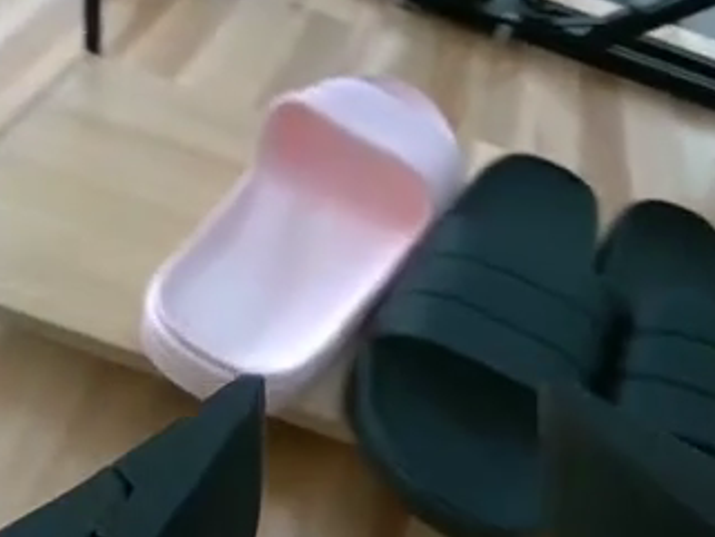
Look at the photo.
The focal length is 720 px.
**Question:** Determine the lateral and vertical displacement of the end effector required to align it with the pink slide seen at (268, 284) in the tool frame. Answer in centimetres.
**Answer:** left 4.5 centimetres / down 5.2 centimetres

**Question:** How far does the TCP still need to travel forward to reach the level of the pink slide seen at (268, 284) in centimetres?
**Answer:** 20.7 centimetres

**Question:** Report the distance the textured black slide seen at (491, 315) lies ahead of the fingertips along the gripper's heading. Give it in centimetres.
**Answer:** 18.0 centimetres

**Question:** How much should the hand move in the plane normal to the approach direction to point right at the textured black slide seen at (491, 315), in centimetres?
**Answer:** right 4.9 centimetres / down 5.6 centimetres

